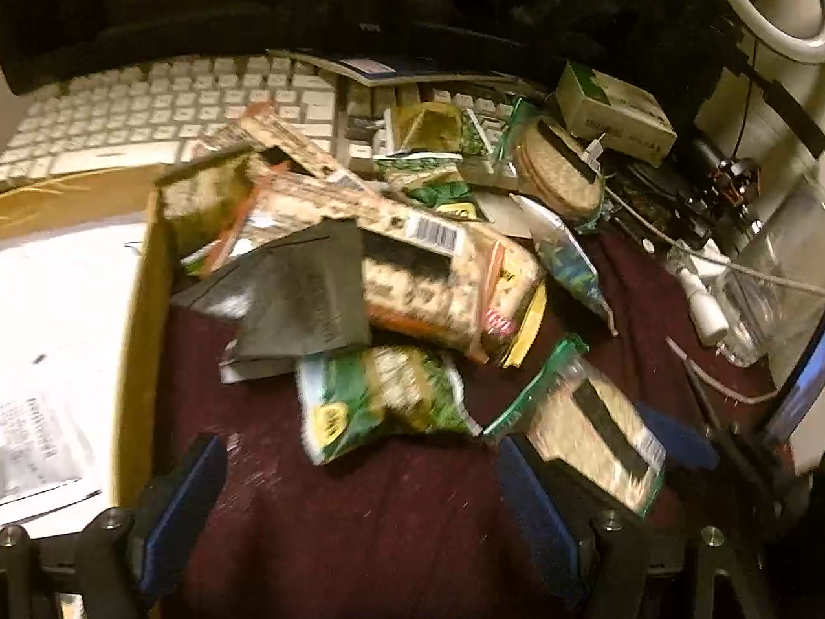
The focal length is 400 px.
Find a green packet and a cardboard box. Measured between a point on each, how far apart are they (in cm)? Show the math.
Green packet: pixel (365, 395), depth ≈ 14.7 cm
Cardboard box: pixel (78, 202), depth ≈ 18.7 cm
Gap across the image ≈ 19.8 cm
Depth gap = 18.7 - 14.7 = 4.0 cm
Straight-line distance = √(gap across the image² + depth gap²) = √(19.8² + 4.0²) = 20.2 cm
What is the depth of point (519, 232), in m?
0.223
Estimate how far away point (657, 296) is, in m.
0.226
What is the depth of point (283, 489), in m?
0.151
